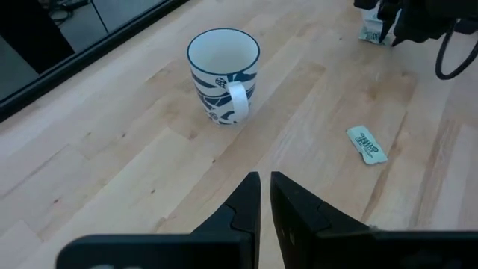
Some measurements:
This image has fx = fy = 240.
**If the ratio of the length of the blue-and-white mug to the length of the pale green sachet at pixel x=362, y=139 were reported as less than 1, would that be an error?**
Yes.

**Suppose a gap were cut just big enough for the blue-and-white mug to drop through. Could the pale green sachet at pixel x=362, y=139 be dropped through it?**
Yes.

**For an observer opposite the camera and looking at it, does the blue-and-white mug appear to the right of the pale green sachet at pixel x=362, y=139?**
Yes.

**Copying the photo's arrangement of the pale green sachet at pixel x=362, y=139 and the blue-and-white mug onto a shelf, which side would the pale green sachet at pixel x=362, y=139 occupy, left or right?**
Right.

